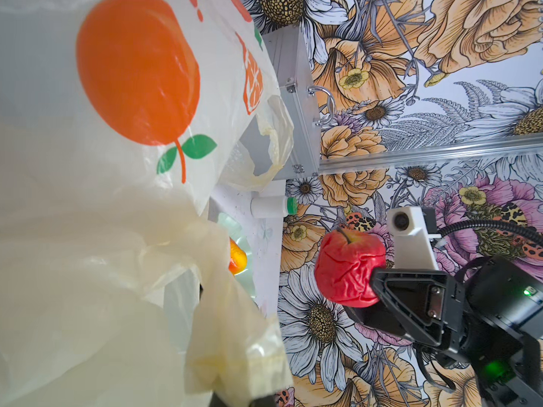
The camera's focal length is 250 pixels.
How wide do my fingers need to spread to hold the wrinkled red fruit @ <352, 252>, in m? 0.051 metres
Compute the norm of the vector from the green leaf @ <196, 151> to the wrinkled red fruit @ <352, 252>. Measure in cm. 18.1 centimetres
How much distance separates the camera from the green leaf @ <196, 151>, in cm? 13.3 centimetres
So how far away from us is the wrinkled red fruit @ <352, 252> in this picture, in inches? 9.5 inches
